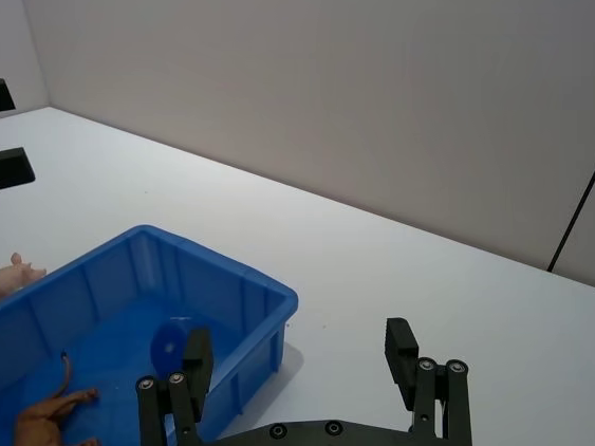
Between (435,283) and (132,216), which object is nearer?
(435,283)

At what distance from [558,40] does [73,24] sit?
2.460 ft

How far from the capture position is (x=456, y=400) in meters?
0.139

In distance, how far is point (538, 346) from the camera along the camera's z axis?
14.93 inches

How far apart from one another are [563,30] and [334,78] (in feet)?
0.779

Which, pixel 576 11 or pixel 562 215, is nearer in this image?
pixel 576 11

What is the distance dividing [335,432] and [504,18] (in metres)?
0.424

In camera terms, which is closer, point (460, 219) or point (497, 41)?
point (497, 41)

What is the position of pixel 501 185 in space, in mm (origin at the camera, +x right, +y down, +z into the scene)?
(226, -42, 466)

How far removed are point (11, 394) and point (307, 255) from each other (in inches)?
11.90

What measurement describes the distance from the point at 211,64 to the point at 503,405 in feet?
1.804

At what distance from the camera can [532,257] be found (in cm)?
48.3

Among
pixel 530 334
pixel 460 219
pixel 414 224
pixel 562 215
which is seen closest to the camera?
pixel 530 334

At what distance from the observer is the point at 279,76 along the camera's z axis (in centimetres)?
55.6

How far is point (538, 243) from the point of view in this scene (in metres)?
0.472

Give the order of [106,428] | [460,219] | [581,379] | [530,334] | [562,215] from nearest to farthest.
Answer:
[106,428]
[581,379]
[530,334]
[562,215]
[460,219]

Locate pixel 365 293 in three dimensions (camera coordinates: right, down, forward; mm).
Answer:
(70, 73, 431)

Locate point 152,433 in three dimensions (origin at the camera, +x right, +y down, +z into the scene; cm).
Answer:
(-4.5, 6.5, 12.6)

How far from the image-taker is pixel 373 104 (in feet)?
1.654

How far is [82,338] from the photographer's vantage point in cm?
35.2

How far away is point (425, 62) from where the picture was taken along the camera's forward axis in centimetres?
45.3

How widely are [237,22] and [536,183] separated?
0.417 metres

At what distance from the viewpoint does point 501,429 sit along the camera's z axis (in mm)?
308
